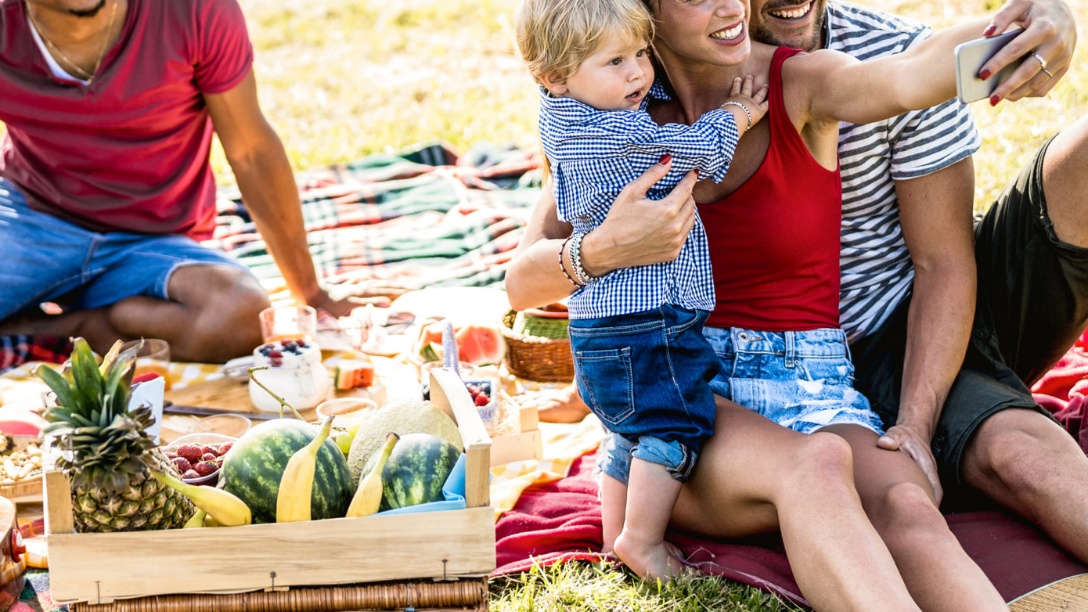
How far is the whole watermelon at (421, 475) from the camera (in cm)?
330.7
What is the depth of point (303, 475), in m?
3.203
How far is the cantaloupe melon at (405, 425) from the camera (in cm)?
353.1
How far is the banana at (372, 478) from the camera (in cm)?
321.3
